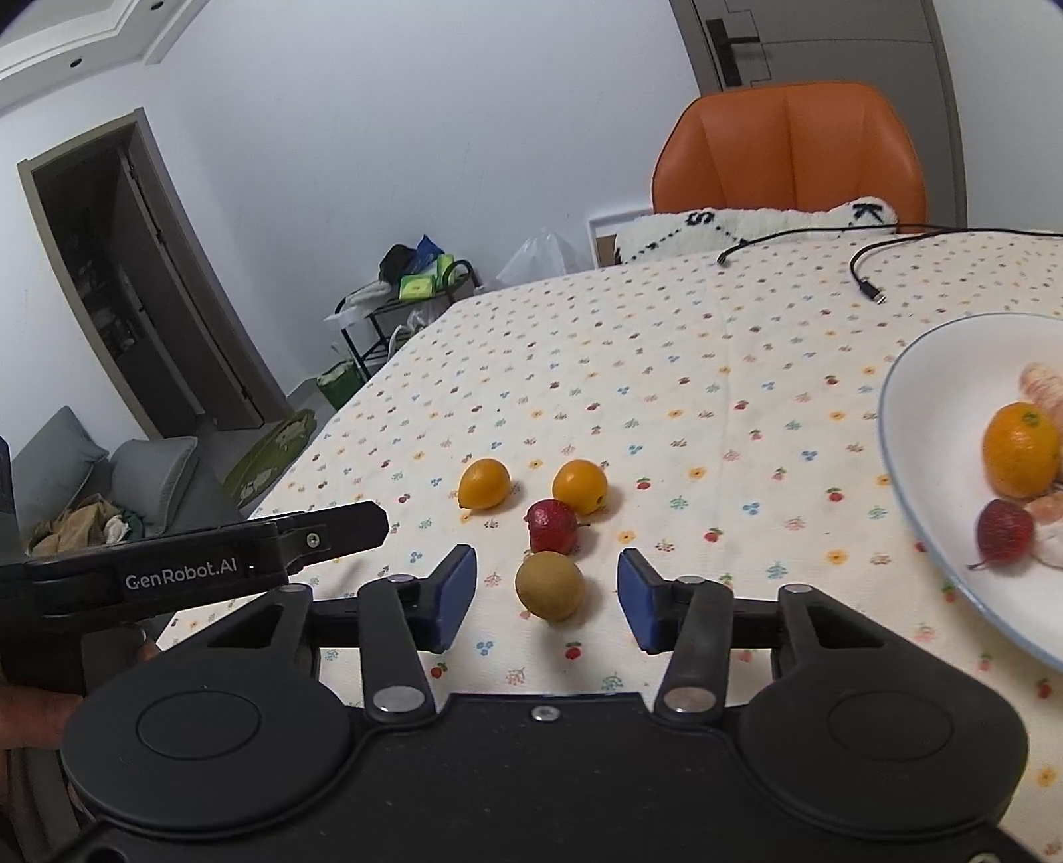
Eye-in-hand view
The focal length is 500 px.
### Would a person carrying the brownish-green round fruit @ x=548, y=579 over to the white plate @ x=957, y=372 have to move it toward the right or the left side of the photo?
Right.

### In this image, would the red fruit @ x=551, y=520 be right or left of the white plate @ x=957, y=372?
Left.

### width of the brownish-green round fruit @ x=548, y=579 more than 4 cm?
No.

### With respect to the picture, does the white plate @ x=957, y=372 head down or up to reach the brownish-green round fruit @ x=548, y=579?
Down.

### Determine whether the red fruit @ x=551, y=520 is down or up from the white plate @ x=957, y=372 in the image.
Down.

